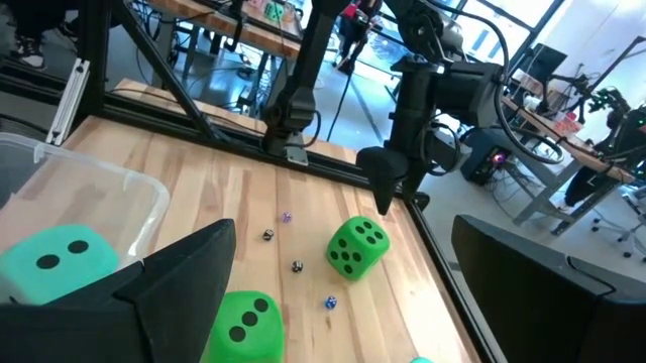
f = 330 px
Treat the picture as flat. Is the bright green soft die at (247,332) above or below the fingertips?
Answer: below
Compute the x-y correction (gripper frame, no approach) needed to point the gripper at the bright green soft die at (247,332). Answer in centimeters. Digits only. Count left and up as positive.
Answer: [+8.8, -21.4]
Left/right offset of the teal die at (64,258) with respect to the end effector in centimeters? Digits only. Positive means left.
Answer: +26.1
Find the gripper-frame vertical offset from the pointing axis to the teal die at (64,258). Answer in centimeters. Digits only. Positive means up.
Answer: -12.8
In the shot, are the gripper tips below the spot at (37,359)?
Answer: no
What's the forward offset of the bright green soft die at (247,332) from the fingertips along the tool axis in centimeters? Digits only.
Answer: 16.8
